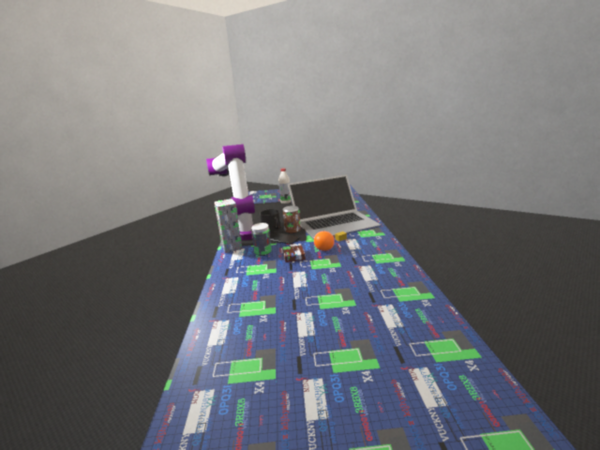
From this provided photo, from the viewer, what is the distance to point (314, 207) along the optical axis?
1.609 metres

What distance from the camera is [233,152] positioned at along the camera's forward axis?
139.2cm

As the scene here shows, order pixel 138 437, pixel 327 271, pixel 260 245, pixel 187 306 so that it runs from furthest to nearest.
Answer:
pixel 187 306
pixel 138 437
pixel 260 245
pixel 327 271

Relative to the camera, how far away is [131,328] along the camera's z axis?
211.5 cm

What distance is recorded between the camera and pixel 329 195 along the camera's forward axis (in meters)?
1.646

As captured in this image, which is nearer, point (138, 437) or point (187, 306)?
point (138, 437)

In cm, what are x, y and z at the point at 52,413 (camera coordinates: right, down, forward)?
(-118.6, 90.7, 155.4)

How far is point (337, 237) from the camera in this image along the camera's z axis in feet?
4.488

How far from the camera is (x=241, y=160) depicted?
1.418 meters

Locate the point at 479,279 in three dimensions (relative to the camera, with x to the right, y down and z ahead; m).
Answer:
(1.321, 0.404, 2.382)

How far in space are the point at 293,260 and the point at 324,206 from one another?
485 millimetres

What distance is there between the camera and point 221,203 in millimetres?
1282

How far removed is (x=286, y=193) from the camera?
1880 mm

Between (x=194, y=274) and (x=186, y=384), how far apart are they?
211.4 cm

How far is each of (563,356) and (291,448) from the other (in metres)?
1.791

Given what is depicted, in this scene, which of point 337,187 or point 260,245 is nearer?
point 260,245

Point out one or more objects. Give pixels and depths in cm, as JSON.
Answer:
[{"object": "laptop", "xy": [328, 206], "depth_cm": 163.0}, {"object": "jar", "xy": [261, 239], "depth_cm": 125.1}, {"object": "box", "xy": [228, 225], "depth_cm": 129.4}]

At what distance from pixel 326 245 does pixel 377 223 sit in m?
0.355
